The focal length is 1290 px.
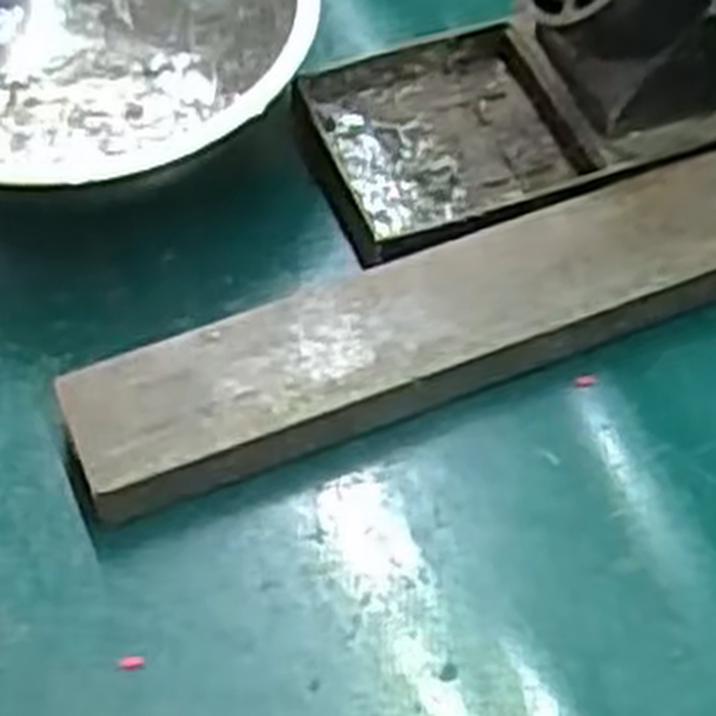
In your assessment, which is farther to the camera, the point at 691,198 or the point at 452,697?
the point at 691,198

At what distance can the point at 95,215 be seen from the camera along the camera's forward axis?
0.352 metres

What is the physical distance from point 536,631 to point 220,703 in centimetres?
7.0

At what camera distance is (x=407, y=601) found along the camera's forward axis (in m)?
0.284

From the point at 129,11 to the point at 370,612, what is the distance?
0.690 ft

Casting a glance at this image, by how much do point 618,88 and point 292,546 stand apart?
0.146 meters

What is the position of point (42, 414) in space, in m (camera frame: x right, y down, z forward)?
(-0.077, 0.014, 0.313)

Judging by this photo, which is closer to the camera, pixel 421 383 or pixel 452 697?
pixel 452 697

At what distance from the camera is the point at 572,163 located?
1.165ft

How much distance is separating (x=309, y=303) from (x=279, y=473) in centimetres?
4.2

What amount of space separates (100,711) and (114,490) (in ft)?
0.159

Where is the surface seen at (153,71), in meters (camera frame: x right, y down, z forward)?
(-0.061, -0.085, 0.390)

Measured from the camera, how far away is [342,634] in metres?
0.279

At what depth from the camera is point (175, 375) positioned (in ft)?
0.991

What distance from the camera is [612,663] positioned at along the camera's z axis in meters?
0.274

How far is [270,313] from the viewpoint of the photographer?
311mm

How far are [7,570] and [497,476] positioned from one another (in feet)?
0.376

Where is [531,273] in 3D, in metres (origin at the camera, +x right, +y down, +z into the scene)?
(0.042, -0.020, 0.316)

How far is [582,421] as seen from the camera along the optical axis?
1.018ft

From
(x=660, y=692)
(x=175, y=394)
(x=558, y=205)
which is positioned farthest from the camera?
(x=558, y=205)

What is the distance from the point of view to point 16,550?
0.957ft

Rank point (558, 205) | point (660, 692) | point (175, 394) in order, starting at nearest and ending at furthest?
point (660, 692), point (175, 394), point (558, 205)

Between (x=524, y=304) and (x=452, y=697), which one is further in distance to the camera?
(x=524, y=304)
